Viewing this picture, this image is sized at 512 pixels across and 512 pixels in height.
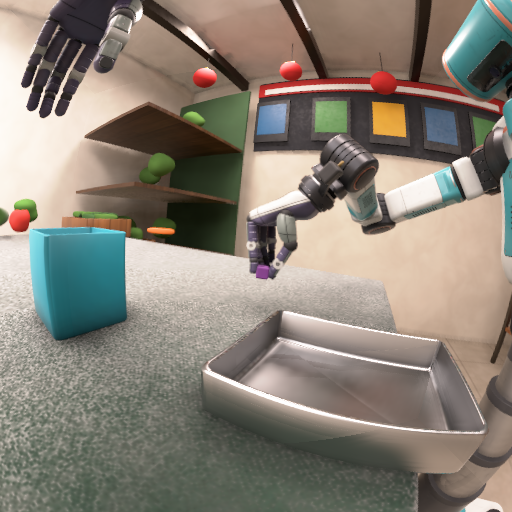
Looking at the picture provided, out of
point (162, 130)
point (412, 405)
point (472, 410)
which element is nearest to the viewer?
point (472, 410)

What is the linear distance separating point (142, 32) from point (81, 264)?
2.922 meters

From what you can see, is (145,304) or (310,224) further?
(310,224)

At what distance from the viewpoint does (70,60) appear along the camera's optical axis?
5.11 inches

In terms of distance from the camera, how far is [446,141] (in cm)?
172.0

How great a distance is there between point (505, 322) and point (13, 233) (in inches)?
178.58

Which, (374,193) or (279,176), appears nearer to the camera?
(374,193)

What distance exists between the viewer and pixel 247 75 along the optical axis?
260.2 cm

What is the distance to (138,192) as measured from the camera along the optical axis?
1.848 meters

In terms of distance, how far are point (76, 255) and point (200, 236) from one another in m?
2.710

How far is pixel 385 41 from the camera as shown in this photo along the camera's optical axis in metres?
1.455

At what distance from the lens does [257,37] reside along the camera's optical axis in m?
1.796

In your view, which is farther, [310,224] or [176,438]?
[310,224]

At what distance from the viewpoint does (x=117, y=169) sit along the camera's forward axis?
2356 mm

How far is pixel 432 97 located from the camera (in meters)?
1.715

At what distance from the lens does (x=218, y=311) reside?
0.430 m

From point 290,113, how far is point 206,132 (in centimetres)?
117.7

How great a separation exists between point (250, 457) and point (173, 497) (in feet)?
0.215

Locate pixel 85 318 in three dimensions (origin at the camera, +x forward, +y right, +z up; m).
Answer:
(0.262, -0.233, -0.085)

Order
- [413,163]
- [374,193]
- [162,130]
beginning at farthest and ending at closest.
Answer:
1. [413,163]
2. [162,130]
3. [374,193]

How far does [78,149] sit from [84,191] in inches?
21.98

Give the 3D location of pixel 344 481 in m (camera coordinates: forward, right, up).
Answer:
(0.107, 0.062, -0.159)

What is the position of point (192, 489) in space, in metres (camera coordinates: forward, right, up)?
(0.098, -0.041, -0.150)
